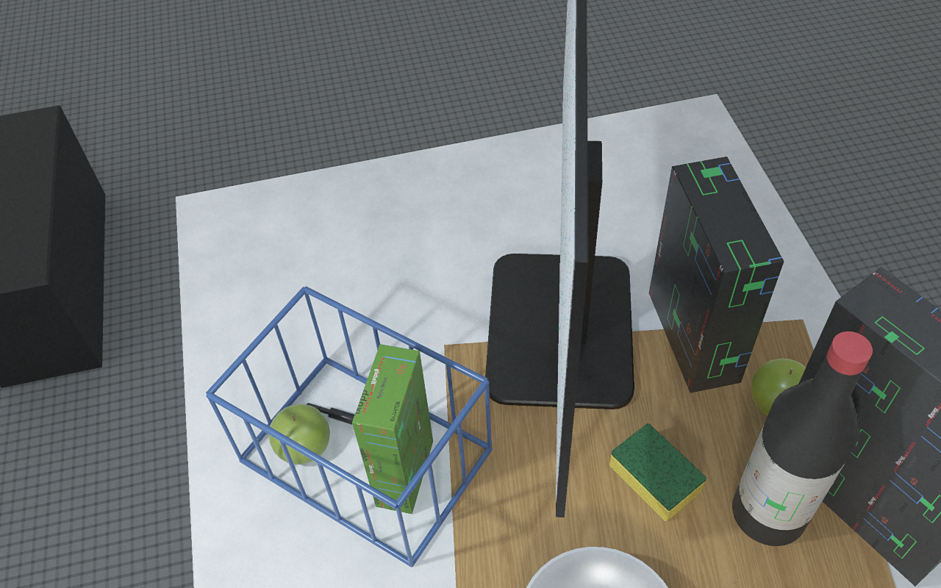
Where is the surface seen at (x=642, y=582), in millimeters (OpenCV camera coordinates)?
(167, 280, 898)

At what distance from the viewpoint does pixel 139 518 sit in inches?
67.30

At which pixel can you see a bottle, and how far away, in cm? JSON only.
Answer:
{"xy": [802, 447], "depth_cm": 78.9}

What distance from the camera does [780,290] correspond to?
1134 millimetres

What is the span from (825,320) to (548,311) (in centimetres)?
33.0

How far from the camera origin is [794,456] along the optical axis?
0.800m

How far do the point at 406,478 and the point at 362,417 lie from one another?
0.111 meters

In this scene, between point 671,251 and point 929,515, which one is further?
point 671,251

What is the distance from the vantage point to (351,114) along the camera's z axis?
2371 millimetres

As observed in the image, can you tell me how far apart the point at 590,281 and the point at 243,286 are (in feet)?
1.493

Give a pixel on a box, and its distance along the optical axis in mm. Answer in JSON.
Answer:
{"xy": [712, 273], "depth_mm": 906}

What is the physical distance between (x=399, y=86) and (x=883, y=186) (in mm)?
1216

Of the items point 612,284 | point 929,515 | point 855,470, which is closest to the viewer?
point 929,515

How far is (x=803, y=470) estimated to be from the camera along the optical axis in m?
0.808

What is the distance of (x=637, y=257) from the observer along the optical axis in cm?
117.6

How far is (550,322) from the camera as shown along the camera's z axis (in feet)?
3.627

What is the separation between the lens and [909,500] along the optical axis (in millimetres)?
844

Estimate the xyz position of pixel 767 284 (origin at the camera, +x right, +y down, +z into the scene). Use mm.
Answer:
(292, -9, 908)

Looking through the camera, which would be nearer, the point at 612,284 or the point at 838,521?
the point at 838,521
